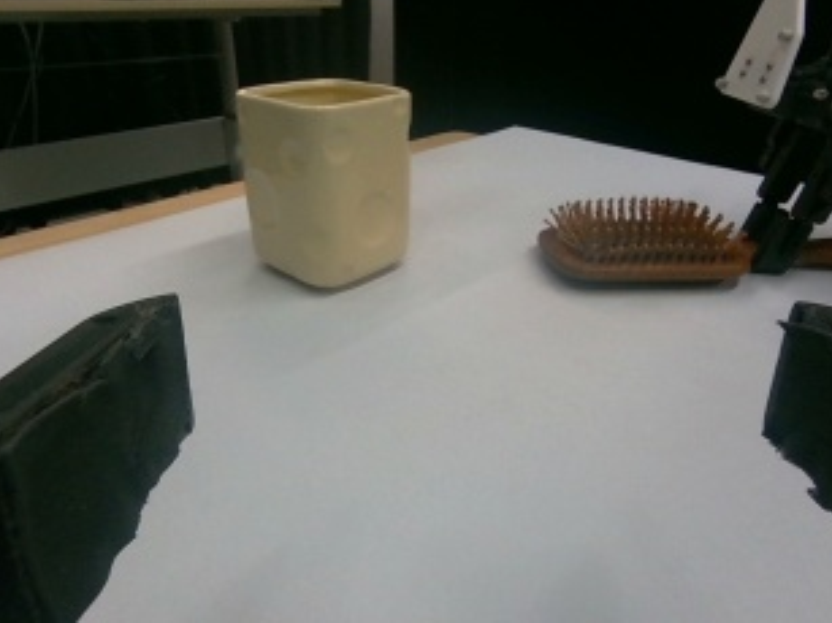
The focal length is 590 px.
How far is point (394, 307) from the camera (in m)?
0.343
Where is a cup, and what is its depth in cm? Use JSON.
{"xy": [323, 142], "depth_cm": 30.8}
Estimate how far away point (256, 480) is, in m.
0.223
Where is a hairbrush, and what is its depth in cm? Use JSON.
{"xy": [611, 239], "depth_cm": 38.0}
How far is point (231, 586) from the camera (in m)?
0.184
